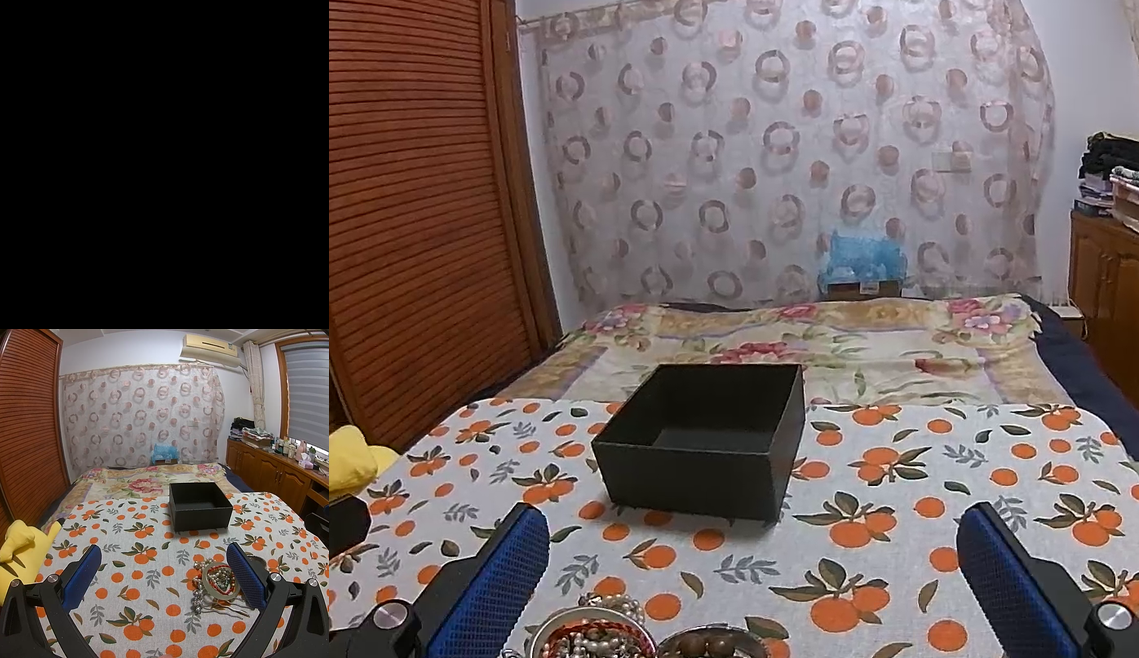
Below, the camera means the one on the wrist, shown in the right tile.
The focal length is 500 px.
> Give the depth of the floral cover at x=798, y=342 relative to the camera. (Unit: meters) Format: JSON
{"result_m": 1.349}
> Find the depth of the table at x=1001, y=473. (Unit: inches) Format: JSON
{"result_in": 12.6}
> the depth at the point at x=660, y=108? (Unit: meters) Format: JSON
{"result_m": 2.095}
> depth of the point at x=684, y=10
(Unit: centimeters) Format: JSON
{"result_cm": 192.3}
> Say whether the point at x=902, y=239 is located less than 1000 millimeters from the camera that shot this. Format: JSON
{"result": false}
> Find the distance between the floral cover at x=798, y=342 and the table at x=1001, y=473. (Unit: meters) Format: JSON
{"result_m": 1.032}
